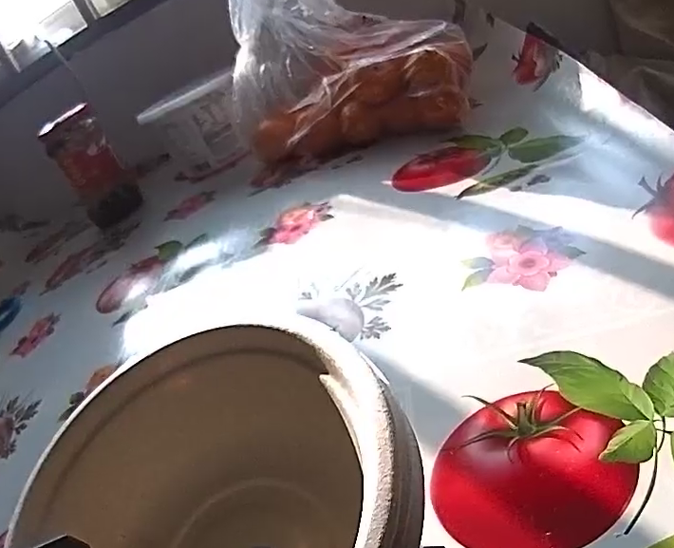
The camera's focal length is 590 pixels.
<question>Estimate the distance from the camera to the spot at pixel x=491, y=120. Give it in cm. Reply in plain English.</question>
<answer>Along the camera's viewing axis, the spot at pixel x=491, y=120 is 43.6 cm out.</answer>
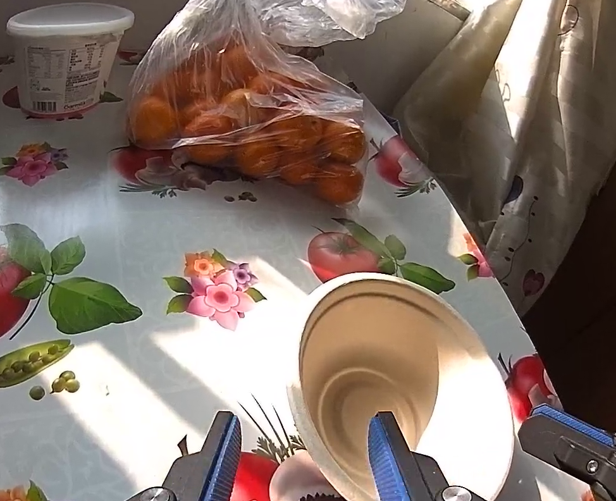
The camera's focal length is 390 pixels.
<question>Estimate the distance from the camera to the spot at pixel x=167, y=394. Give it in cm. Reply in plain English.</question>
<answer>Along the camera's viewing axis, the spot at pixel x=167, y=394 is 16.7 cm out.</answer>
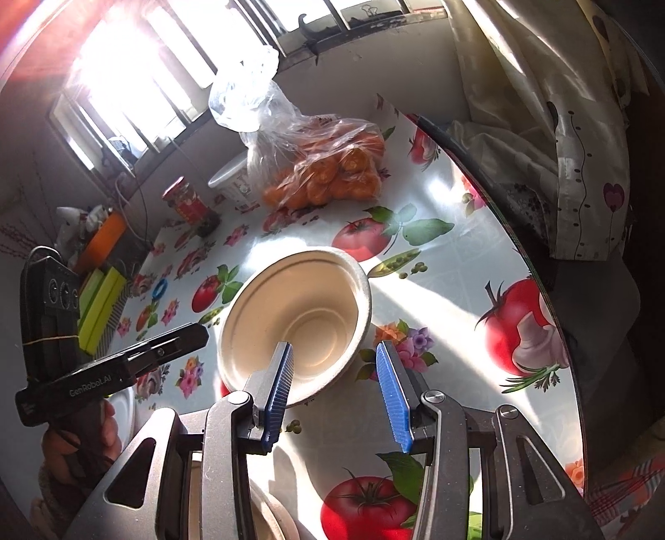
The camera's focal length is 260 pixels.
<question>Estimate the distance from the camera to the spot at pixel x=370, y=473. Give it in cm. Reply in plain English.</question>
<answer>Along the camera's viewing axis, the spot at pixel x=370, y=473 is 13.3 cm out.</answer>
